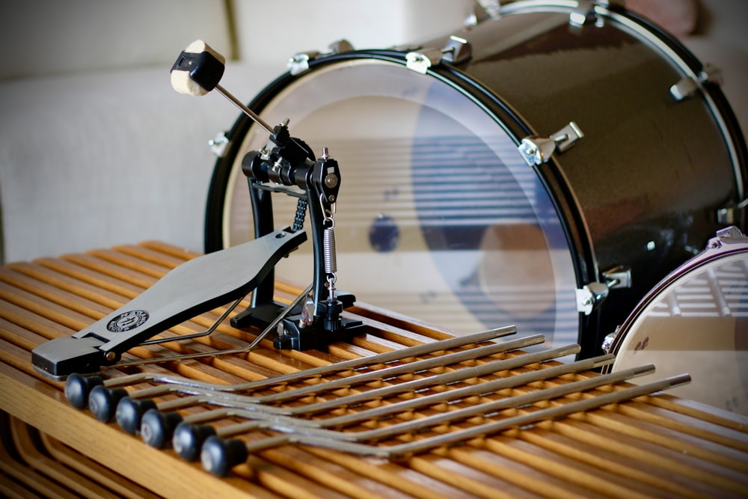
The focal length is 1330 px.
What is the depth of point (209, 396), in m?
1.317
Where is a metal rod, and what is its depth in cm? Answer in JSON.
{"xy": [470, 431], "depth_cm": 125.0}
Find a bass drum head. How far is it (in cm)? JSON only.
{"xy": [418, 201], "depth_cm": 203.7}
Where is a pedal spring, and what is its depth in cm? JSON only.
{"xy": [330, 250], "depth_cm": 145.5}
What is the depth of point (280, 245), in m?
1.496
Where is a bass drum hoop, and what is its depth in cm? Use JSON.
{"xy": [468, 91], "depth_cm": 162.3}
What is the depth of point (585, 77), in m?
1.742
